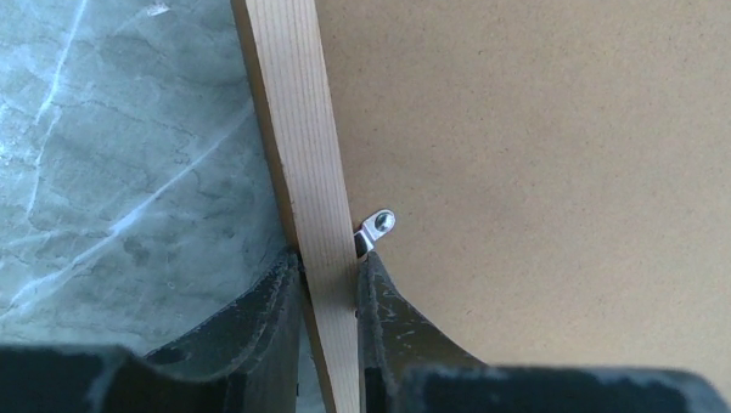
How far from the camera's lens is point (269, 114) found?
126 mm

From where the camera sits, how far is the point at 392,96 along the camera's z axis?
14.2 cm

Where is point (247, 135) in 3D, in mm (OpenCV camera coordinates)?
(-31, -19, 139)

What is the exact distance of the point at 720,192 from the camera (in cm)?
21.1

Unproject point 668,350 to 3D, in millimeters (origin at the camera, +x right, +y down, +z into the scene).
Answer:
(137, 65, 239)

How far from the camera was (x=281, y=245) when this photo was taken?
15.5 centimetres

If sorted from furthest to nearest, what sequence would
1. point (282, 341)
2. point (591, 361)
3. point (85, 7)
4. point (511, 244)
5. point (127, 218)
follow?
point (591, 361)
point (511, 244)
point (127, 218)
point (85, 7)
point (282, 341)

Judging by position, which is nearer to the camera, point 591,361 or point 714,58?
point 714,58

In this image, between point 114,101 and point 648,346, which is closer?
point 114,101

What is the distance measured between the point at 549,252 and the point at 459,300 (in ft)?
0.123

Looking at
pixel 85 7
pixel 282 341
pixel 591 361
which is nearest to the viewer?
pixel 282 341

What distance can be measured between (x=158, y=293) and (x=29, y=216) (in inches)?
1.50

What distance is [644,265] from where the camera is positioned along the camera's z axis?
0.686ft

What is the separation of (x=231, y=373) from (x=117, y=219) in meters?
0.085

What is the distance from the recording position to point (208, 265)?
14.8 centimetres

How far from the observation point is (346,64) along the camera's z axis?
13.4 centimetres

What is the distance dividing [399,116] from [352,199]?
0.027 metres

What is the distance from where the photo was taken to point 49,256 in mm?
130

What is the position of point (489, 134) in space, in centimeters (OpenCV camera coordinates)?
(3.7, -2.2, 15.9)

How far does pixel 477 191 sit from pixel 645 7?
78 millimetres

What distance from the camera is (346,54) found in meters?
0.133
